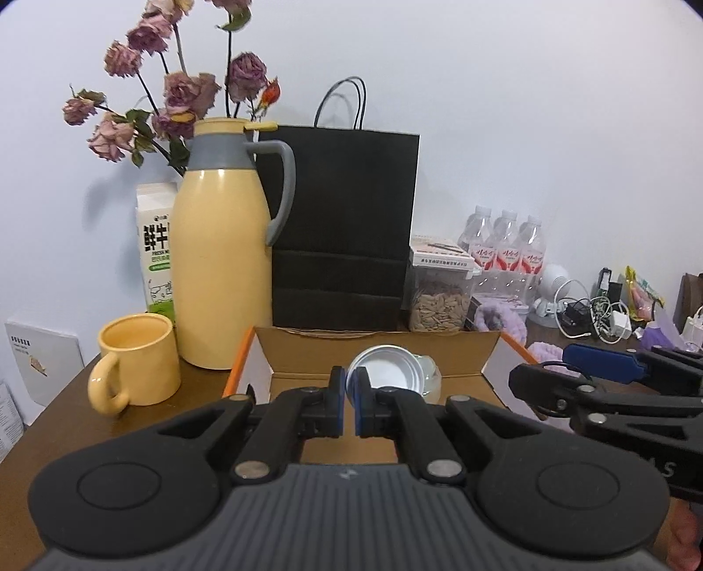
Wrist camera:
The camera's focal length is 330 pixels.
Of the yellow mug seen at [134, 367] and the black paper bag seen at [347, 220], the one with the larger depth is the black paper bag.
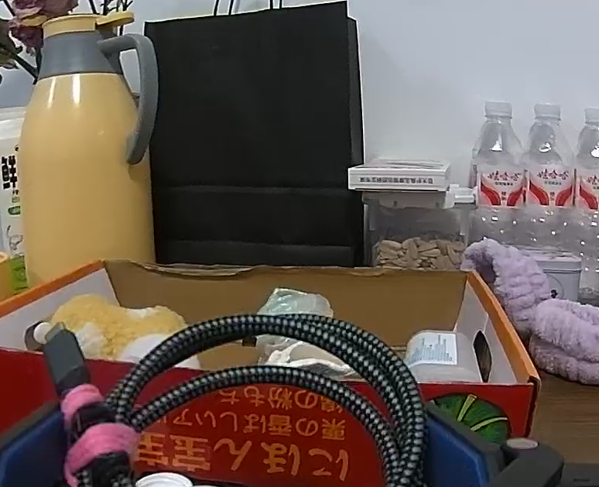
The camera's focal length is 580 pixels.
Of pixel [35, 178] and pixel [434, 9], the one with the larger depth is pixel [434, 9].
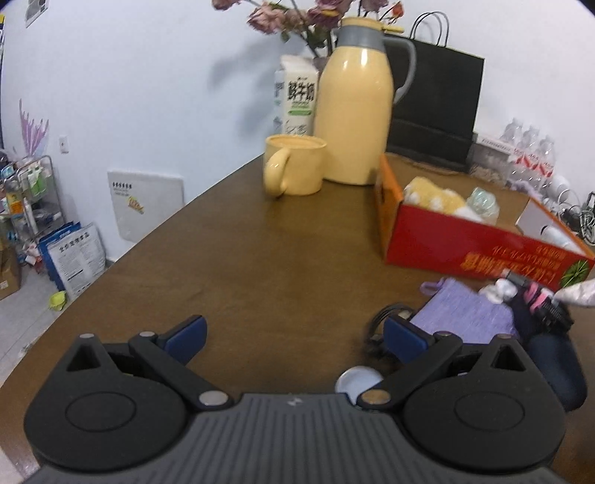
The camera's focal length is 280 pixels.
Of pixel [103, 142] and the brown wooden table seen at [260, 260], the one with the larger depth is pixel [103, 142].
